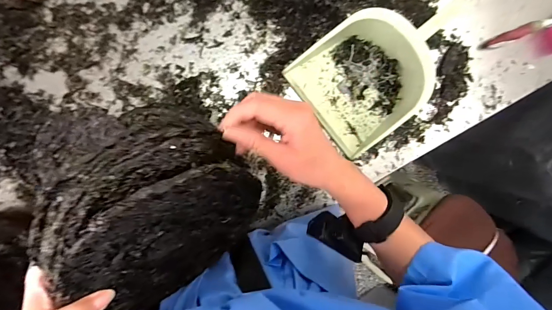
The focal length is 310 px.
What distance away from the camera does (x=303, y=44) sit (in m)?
0.60

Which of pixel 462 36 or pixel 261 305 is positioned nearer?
pixel 261 305

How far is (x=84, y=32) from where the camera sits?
0.58 meters

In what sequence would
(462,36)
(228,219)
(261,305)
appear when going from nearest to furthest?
1. (261,305)
2. (228,219)
3. (462,36)

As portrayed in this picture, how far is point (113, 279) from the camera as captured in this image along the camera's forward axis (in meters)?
0.30

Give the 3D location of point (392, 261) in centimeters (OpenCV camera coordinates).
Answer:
(12.4, 11.2, 32.1)

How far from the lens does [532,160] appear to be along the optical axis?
2.499ft

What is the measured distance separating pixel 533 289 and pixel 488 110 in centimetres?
70.4

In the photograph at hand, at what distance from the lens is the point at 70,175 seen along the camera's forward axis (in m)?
0.25

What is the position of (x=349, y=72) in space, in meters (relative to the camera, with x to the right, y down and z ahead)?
(0.148, -0.166, 0.614)

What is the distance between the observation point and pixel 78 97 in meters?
0.58

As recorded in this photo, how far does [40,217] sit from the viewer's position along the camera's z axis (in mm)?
256

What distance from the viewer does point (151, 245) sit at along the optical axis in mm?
299

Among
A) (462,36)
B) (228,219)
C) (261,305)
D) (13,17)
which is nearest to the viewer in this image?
(261,305)

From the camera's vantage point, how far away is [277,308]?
0.27m

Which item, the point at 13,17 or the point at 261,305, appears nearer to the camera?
the point at 261,305

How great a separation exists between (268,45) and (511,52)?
1.769ft

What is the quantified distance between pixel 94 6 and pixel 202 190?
49.2 centimetres

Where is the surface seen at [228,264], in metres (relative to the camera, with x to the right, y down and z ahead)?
(-0.057, 0.136, 0.395)

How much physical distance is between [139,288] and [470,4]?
779 millimetres

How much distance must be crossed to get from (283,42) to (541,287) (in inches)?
42.56

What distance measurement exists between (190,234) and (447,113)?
57.5 cm
